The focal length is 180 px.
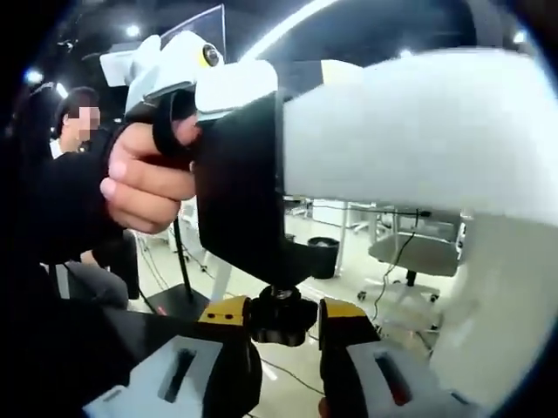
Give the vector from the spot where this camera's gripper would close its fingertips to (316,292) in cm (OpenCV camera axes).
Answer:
(19.3, 50.6, 102.7)

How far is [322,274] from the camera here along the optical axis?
4.396 feet

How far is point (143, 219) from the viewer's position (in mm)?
91

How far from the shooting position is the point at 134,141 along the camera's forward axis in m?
0.08

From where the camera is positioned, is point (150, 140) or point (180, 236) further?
point (180, 236)

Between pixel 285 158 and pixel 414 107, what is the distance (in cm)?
3.1

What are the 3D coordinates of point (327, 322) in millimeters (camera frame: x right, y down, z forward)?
(19, 53, 73)

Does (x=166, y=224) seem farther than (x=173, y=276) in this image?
No

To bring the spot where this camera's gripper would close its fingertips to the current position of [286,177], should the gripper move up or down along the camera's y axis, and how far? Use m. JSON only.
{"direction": "up", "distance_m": 0.063}

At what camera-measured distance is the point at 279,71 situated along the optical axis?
0.06 meters

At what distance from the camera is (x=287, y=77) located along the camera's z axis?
61 millimetres

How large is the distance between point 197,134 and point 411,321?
3.797 feet

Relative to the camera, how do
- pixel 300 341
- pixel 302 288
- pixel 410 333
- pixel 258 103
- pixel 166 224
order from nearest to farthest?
1. pixel 258 103
2. pixel 300 341
3. pixel 166 224
4. pixel 410 333
5. pixel 302 288

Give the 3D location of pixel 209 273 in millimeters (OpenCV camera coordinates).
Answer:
(-618, 509, 1328)

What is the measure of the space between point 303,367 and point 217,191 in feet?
2.76

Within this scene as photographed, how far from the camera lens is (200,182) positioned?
0.07 meters

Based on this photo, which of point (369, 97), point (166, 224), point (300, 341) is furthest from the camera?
point (166, 224)

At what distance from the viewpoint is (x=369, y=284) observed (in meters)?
1.18

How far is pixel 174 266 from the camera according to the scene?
140.1 cm

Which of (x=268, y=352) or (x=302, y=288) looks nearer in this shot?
(x=268, y=352)

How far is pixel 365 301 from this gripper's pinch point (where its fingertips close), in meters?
1.12

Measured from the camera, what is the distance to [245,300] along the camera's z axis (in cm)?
9.4

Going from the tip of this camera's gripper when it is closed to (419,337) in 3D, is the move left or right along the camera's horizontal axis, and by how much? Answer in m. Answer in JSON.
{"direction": "right", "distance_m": 0.653}

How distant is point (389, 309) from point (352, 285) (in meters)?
0.38

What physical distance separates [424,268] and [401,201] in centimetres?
87.1

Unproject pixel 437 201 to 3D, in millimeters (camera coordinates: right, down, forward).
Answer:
(20, -1, 19)

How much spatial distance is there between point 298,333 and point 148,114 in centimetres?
16.5
